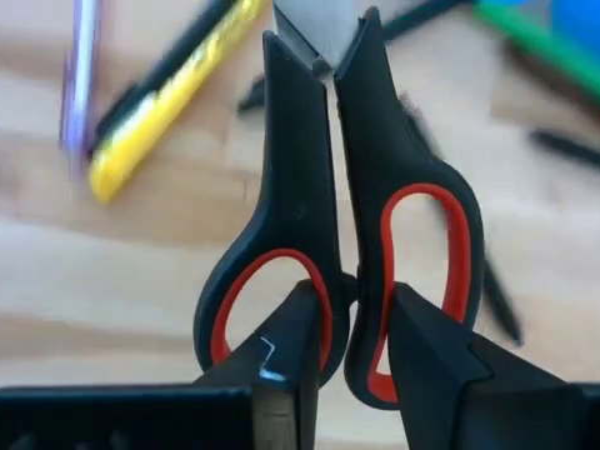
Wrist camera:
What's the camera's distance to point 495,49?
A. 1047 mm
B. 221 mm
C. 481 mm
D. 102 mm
B
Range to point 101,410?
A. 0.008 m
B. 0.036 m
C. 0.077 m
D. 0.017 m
B
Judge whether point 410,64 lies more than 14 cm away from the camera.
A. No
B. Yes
B
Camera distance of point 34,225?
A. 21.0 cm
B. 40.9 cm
A
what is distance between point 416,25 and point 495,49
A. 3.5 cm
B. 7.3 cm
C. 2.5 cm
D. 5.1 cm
D
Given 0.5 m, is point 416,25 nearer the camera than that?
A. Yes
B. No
A
